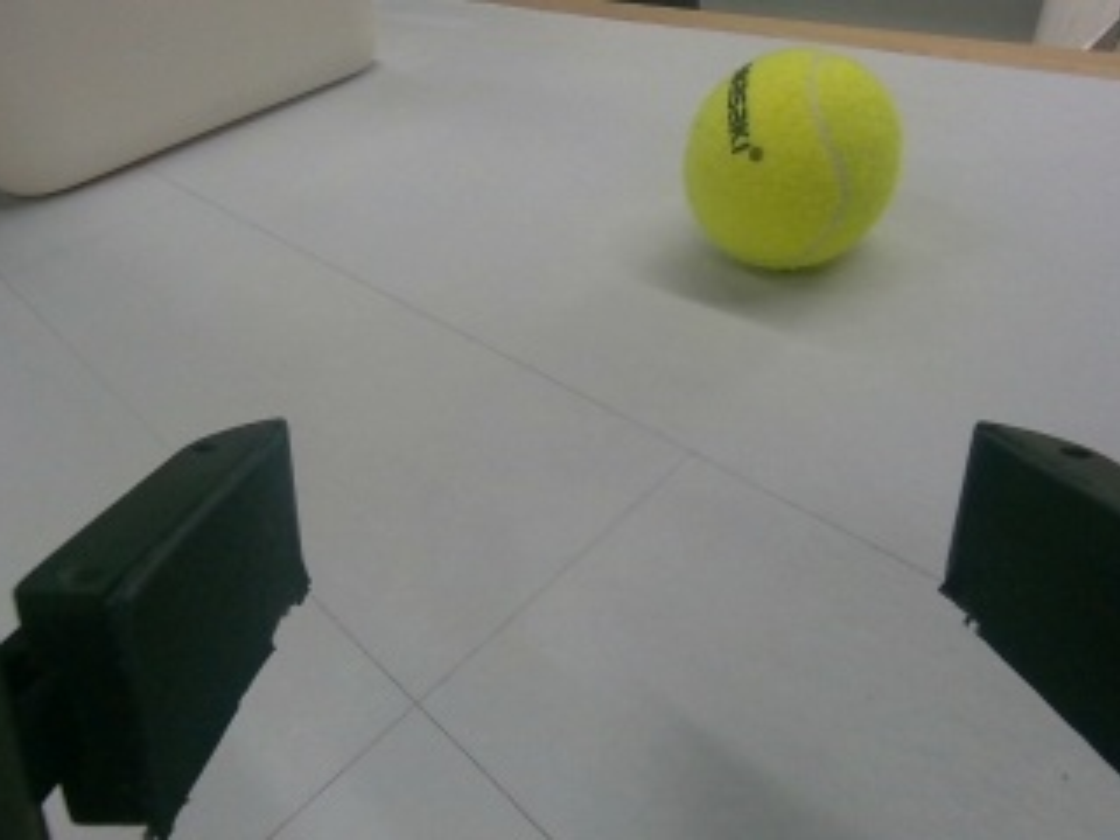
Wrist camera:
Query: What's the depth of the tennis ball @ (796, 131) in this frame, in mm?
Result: 213
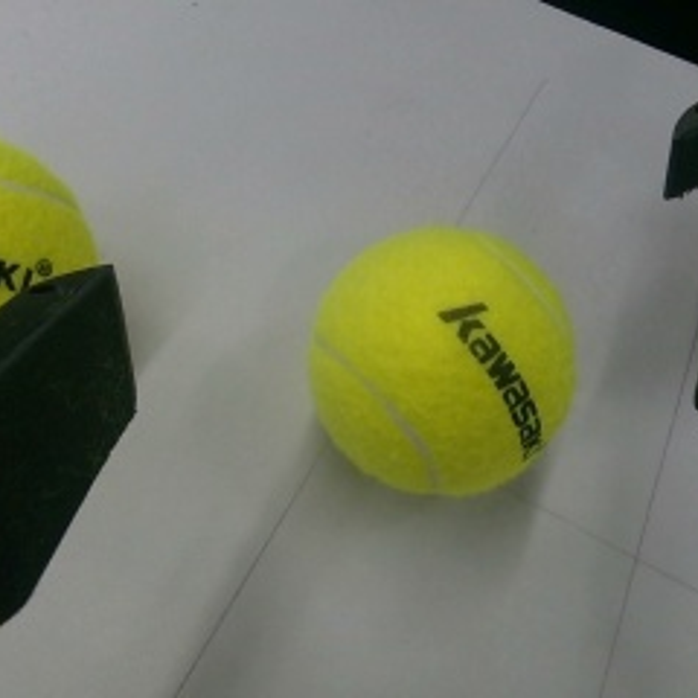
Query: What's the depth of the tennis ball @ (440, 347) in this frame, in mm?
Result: 130
